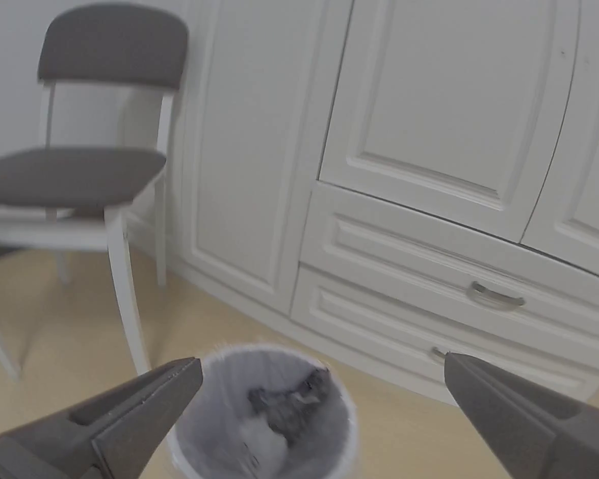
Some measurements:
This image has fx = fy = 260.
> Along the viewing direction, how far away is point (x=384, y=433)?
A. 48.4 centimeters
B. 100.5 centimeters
A. 48.4 centimeters
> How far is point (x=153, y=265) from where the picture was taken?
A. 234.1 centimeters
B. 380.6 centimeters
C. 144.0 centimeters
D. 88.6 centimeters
D. 88.6 centimeters
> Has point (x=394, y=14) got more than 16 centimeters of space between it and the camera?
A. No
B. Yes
B. Yes
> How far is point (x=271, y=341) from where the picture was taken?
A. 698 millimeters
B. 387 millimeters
A. 698 millimeters
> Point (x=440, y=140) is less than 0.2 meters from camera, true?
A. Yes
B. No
B. No
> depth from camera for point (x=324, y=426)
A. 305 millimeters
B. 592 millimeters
A. 305 millimeters
